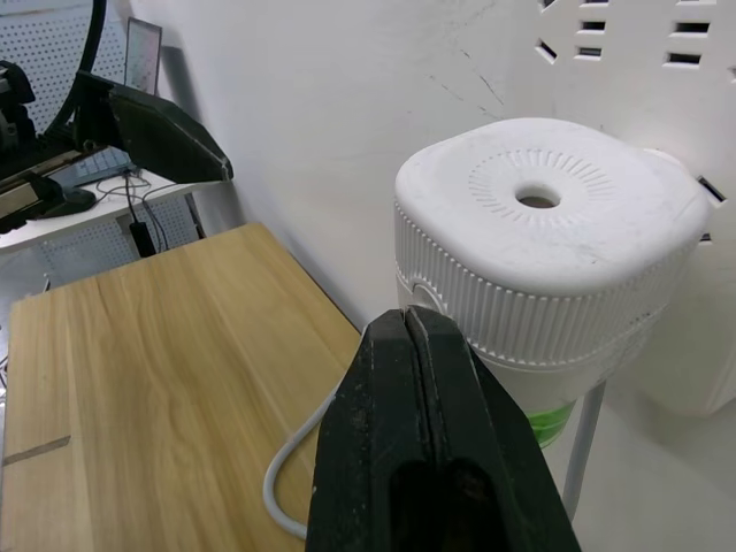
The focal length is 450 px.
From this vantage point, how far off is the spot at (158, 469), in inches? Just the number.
12.5
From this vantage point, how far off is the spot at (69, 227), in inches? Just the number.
31.1
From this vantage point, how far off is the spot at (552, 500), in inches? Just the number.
2.3
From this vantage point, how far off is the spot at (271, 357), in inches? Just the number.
15.6
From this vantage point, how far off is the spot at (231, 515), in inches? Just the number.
11.5
